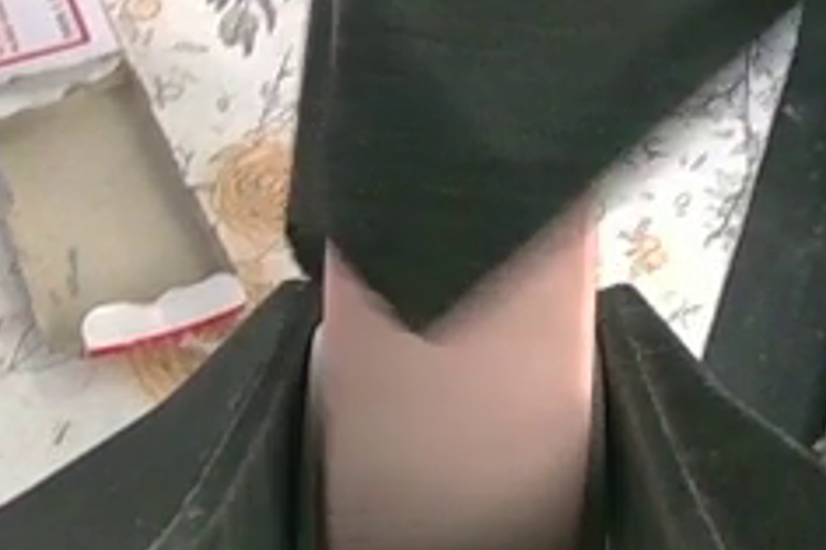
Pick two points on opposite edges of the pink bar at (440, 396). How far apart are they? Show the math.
True size ≈ 2.3 cm
Endpoints: (312, 393), (592, 400)
Apparent size = √((592 - 312)² + (400 - 393)²) = 280 px
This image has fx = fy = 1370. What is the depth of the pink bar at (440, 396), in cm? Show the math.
Distance = focal length × true size / apparent size = 1370 × 2.3 / 280 = 11.3 cm
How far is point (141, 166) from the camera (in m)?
0.331
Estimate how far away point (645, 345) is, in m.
0.122
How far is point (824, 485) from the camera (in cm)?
9.0
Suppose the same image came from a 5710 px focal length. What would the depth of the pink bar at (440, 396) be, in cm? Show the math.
Distance = focal length × true size / apparent size = 5710 × 2.3 / 280 = 46.9 cm
